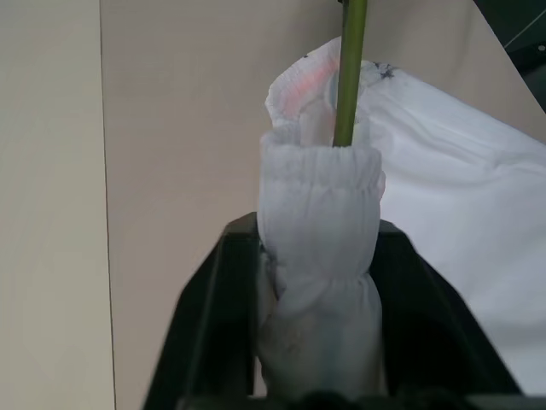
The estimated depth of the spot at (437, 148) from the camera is 25.4 cm.
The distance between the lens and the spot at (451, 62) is 28.0 cm.
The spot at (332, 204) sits 6.5 cm from the camera.
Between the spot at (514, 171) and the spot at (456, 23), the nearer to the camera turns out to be the spot at (514, 171).
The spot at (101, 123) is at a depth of 34.6 cm.
